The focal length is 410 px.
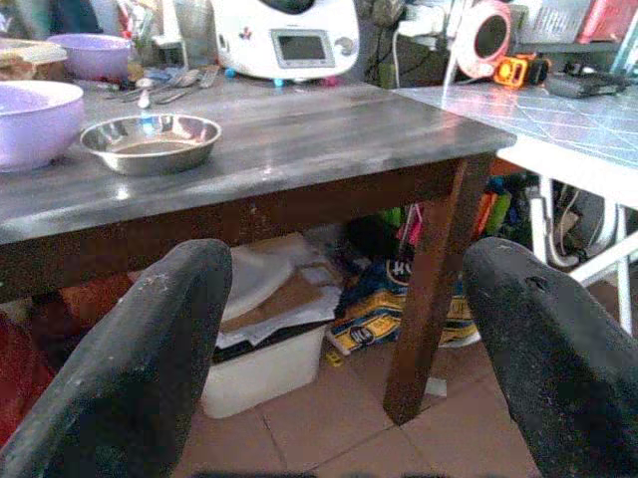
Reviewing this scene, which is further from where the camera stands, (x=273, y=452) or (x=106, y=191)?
(x=273, y=452)

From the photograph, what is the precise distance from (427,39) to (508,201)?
555 millimetres

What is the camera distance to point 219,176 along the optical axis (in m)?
0.394

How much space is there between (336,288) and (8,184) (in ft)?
2.266

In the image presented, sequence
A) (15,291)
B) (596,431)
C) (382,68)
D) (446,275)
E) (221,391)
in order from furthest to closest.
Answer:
1. (382,68)
2. (221,391)
3. (446,275)
4. (15,291)
5. (596,431)

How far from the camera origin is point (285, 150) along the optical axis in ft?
1.513

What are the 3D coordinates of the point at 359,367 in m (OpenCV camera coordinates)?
(0.096, 0.343, 1.065)

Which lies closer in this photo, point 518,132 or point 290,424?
point 518,132

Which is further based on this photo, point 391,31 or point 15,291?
point 391,31

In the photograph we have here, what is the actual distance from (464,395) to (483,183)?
0.638 metres

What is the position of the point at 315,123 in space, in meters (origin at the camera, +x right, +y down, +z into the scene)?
(-0.010, -0.160, 0.561)

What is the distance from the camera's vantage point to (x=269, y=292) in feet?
2.965

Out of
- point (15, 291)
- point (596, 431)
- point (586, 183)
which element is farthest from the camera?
point (586, 183)

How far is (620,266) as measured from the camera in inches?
27.30

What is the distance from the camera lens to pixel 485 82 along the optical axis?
92.2 cm

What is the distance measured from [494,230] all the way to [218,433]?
95.0cm

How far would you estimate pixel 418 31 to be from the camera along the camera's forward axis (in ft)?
2.938

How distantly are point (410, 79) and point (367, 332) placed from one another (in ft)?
2.123

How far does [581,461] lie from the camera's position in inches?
2.40

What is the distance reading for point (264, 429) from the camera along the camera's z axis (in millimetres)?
909

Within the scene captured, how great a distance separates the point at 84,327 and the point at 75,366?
965 mm

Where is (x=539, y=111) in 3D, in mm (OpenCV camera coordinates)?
(388, -229, 715)

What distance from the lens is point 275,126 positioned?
538 mm
